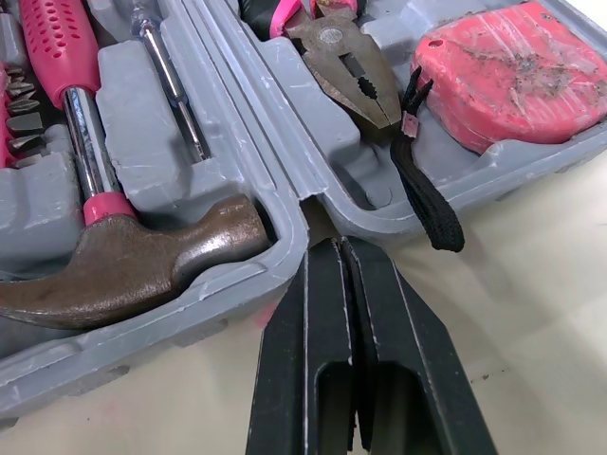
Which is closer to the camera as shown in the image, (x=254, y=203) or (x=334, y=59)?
(x=254, y=203)

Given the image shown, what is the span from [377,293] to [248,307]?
3.5 centimetres

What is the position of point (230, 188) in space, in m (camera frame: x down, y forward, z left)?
(-0.011, 0.112, 0.022)

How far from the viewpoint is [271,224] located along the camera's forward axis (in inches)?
3.90

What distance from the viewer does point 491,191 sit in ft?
0.331

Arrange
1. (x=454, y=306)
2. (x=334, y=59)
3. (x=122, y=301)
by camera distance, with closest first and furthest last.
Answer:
(x=122, y=301)
(x=454, y=306)
(x=334, y=59)

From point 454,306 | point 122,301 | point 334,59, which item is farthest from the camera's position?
point 334,59

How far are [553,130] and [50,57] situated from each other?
16.4cm

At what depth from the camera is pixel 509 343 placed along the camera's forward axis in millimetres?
102

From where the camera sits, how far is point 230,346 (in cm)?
10.0

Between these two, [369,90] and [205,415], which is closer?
[205,415]

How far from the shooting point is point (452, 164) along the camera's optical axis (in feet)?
0.384

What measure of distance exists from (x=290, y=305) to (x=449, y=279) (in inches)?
2.31

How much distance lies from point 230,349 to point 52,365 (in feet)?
0.134

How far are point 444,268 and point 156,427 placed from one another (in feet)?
0.296

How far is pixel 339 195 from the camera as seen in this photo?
0.097 meters

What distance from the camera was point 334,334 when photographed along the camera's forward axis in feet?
0.204

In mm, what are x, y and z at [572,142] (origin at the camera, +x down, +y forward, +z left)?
(-24, 109, -81)

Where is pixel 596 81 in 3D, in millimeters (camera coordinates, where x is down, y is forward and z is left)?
(-46, 120, -97)

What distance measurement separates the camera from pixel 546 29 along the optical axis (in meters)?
0.130

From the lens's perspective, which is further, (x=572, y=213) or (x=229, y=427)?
(x=572, y=213)

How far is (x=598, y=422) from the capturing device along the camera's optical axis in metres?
0.094

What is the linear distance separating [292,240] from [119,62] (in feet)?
0.292
